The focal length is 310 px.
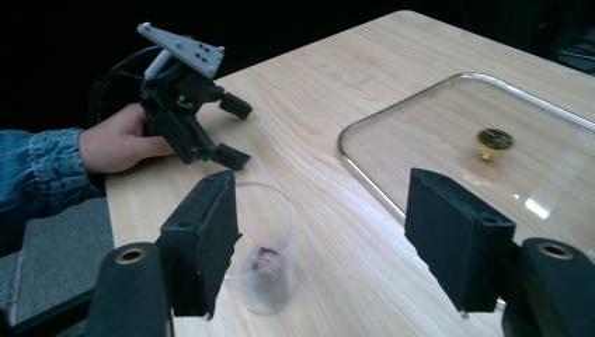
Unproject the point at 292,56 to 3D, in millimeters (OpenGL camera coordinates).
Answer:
(-8, 192, -525)

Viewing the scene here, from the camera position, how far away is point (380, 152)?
0.344m

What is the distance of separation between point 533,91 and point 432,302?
0.324 m

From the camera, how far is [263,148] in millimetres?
373

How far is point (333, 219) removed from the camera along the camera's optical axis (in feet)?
0.956

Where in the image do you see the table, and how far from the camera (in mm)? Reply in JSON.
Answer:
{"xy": [330, 91], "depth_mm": 439}

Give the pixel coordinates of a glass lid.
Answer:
(421, 134)

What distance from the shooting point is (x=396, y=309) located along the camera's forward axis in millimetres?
230

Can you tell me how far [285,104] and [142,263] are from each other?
38.6 centimetres

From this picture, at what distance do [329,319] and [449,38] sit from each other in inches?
19.30

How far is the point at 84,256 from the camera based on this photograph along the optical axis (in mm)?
1011

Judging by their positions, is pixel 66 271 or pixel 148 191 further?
pixel 66 271

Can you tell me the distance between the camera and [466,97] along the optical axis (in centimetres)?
39.5

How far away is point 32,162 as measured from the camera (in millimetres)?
300

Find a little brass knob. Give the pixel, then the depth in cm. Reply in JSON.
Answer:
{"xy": [494, 141], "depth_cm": 30.0}

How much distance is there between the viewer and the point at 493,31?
1.420m

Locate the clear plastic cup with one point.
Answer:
[270, 253]

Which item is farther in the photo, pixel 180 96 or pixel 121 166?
pixel 121 166

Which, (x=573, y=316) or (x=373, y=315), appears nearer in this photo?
(x=573, y=316)

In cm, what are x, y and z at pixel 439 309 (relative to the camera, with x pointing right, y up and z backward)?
(10.7, -10.6, -22.7)

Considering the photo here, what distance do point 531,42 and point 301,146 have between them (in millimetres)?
1591
